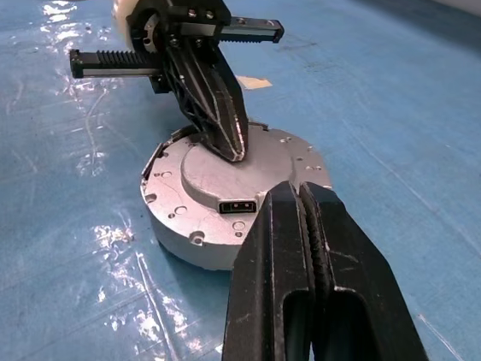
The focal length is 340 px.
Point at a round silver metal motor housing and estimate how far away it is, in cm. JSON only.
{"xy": [203, 199], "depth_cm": 15.6}
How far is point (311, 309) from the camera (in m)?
0.061
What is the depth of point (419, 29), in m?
0.459
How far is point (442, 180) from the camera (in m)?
0.237
